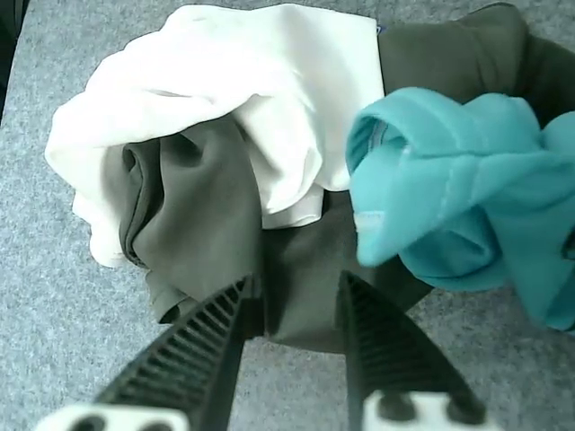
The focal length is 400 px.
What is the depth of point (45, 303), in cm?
32.3
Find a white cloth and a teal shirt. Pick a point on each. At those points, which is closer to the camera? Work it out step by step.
White cloth: at (294, 69), depth ≈ 17.1 cm
Teal shirt: at (462, 189), depth ≈ 10.3 cm
Depths: 10.3 < 17.1
Answer: teal shirt
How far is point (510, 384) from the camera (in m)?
0.202
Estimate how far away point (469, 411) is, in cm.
7.4
